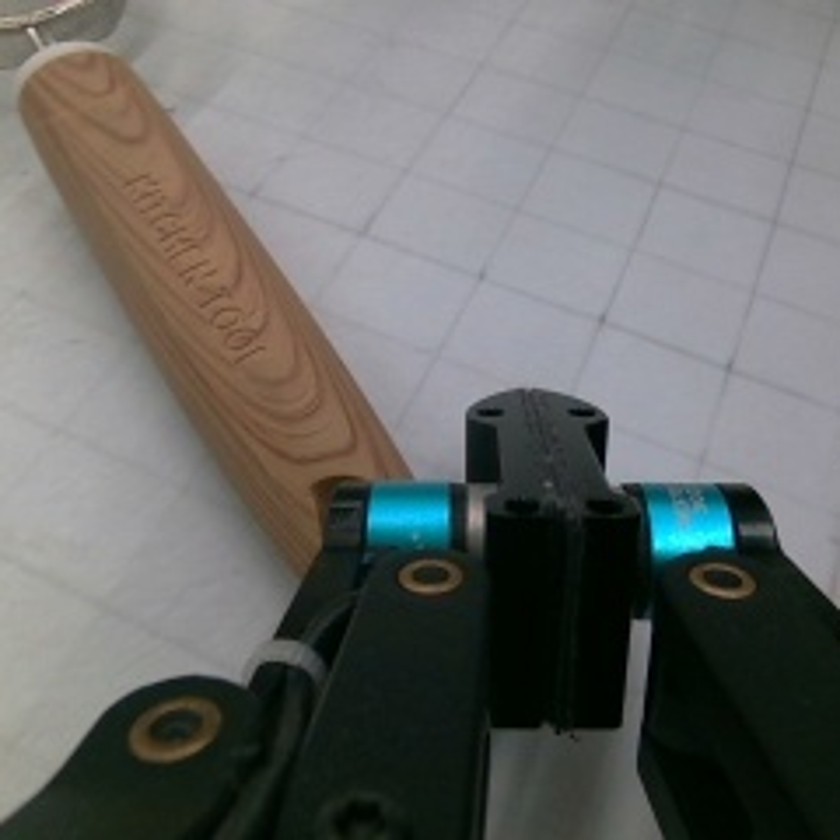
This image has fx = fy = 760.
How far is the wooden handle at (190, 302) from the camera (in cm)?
11.5
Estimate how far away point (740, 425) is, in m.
0.126
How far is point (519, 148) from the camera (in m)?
0.159
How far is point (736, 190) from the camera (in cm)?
15.5
